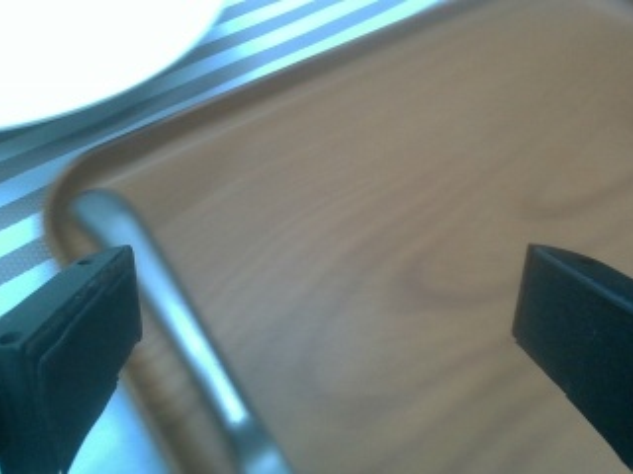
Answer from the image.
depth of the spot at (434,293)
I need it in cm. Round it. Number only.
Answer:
17
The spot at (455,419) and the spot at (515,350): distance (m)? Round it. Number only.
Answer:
0.04
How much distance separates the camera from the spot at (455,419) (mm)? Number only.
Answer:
147
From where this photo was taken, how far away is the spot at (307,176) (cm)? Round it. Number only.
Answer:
19
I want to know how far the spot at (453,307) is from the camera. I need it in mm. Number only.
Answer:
168
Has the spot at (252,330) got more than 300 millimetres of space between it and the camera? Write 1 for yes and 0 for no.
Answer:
0
